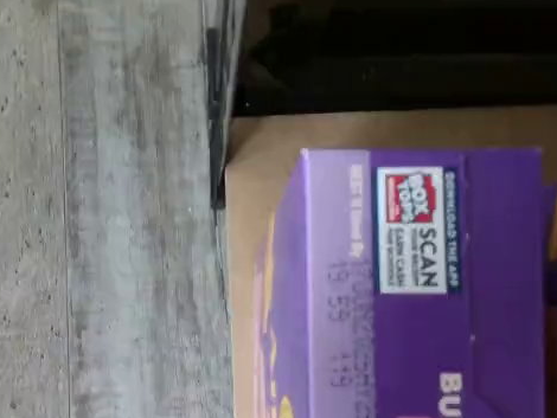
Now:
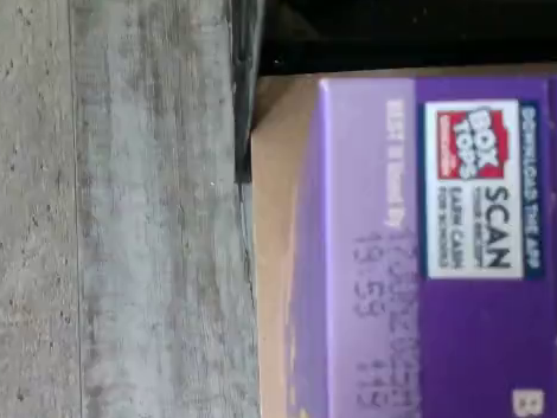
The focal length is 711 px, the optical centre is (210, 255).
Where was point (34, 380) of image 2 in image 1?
[26, 390]
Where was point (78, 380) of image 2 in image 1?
[67, 389]
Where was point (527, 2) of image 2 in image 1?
[459, 61]
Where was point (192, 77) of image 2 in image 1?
[171, 114]
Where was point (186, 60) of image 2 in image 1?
[166, 99]
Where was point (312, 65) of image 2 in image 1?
[277, 108]
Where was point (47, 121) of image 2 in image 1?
[39, 152]
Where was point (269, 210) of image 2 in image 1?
[241, 234]
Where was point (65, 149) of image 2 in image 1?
[56, 178]
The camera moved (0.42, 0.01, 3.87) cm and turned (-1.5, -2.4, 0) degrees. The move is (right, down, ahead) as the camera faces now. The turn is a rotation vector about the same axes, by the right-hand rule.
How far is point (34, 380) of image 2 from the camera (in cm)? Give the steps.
Same point in image 1: (26, 390)
Lens distortion: small
Corrected for the turn = (26, 390) rotated by (1.5, 2.4, 0) degrees = (58, 370)
Disparity in x = 58 − 34 = 24 px
Pixels from centre = 58 − 210 = -152 px
Depth = (focal length × move right − pixels from centre × move ahead) / disparity = (711 × 0.42 − (-152) × 3.87) / 24 = (298.62 − (-588.24)) / 24 = 886.86 / 24 = 37.0 cm
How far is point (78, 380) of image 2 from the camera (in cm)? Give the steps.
Same point in image 1: (67, 389)
Lens distortion: small
Corrected for the turn = (67, 389) rotated by (1.5, 2.4, 0) degrees = (98, 369)
Disparity in x = 98 − 78 = 20 px
Pixels from centre = 98 − 210 = -112 px
Depth = (focal length × move right − pixels from centre × move ahead) / disparity = (711 × 0.42 − (-112) × 3.87) / 20 = (298.62 − (-433.44)) / 20 = 732.06 / 20 = 36.6 cm
